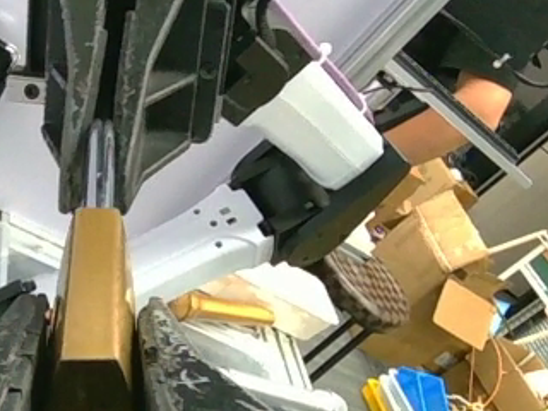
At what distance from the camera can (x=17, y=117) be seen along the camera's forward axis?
79.3cm

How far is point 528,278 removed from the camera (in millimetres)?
4227

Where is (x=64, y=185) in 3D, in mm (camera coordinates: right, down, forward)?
(-56, -5, 192)

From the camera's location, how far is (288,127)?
49.5 centimetres

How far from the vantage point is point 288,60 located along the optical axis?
1.358ft

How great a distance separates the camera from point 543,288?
4.163m

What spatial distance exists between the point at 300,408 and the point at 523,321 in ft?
11.017

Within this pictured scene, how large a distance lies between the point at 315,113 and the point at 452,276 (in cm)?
287.8

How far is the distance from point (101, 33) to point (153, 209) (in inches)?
28.55

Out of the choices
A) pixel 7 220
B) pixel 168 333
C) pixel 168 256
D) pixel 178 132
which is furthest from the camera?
pixel 7 220

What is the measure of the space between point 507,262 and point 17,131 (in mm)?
4001

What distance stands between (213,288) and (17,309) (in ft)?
3.056

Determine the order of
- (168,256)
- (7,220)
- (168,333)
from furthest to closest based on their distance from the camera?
(7,220) → (168,256) → (168,333)

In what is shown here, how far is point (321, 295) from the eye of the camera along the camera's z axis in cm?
121.5

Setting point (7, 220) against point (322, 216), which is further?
point (7, 220)

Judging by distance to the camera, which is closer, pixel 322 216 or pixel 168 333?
pixel 168 333

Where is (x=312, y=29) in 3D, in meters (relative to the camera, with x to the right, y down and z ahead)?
(0.037, -0.190, 0.830)

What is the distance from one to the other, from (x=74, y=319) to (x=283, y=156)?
1.637 feet

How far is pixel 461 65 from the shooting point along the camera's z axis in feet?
3.335

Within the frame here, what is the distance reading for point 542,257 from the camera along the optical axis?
4.330m

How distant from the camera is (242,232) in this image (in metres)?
0.589

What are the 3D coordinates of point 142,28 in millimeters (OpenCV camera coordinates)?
(-38, -51, 212)
